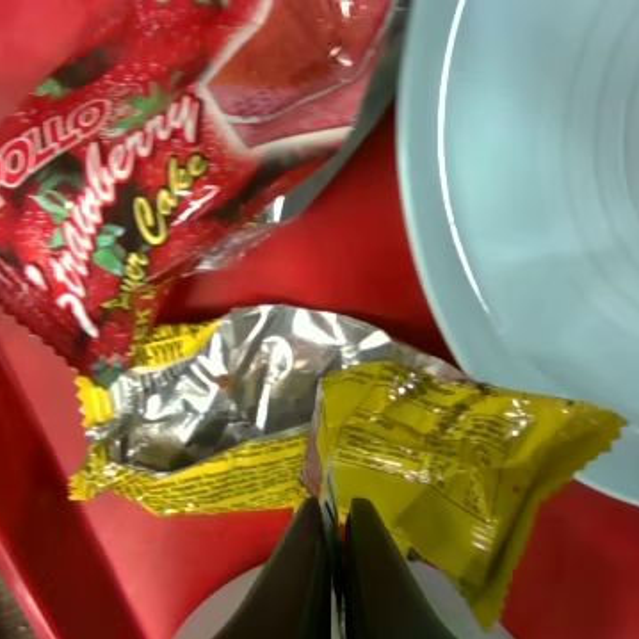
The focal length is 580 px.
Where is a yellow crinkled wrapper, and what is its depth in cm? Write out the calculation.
Pixel: (454, 452)
Edges: (330, 376), (535, 510)
Span in pixels = sqrt((535 - 330)**2 + (510 - 376)**2) = 245 px
Actual span ~ 5.0 cm
Distance from the camera = focal length * actual span / span in pixels = 580 * 5.0 / 245 = 11.8 cm
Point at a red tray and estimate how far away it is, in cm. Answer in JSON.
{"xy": [632, 572], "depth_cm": 16.8}
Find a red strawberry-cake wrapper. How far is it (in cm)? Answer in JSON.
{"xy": [196, 107], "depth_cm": 8.9}
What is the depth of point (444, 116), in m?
0.117
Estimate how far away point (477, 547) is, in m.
0.116
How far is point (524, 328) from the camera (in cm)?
13.7
